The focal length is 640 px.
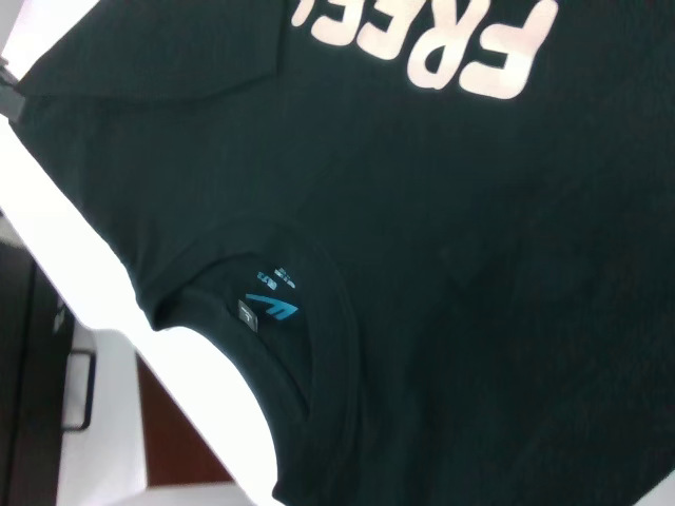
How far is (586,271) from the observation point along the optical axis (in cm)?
24.4

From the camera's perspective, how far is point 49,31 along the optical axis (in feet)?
2.156

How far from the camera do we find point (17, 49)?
69.9 centimetres
